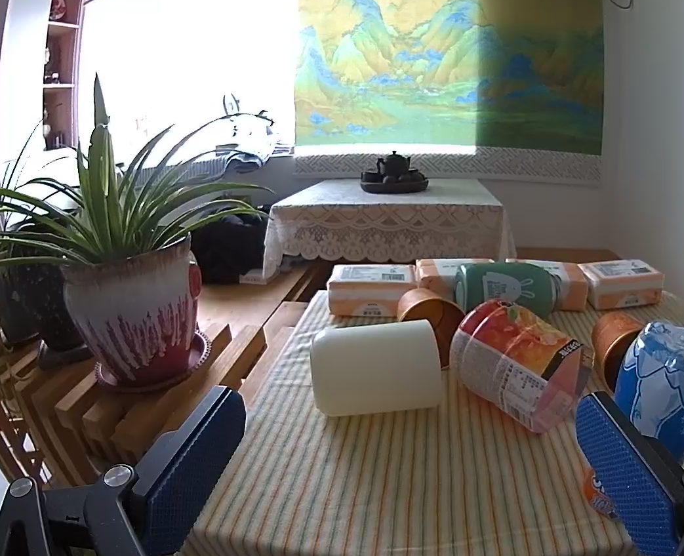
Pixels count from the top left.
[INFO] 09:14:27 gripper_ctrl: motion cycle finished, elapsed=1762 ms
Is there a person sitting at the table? No, nobody is sitting at the table.
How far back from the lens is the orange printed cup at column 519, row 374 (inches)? About 10.5 inches
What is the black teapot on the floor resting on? The teapot isn't on the floor; it sits on a dark tray on the lace-covered table.
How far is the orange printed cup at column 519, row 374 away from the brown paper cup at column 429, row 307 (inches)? About 5.0 inches
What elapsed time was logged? The logged elapsed time was 1762 ms.
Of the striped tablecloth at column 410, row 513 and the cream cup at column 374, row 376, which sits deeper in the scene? The cream cup
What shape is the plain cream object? It is a cylinder lying on its side.
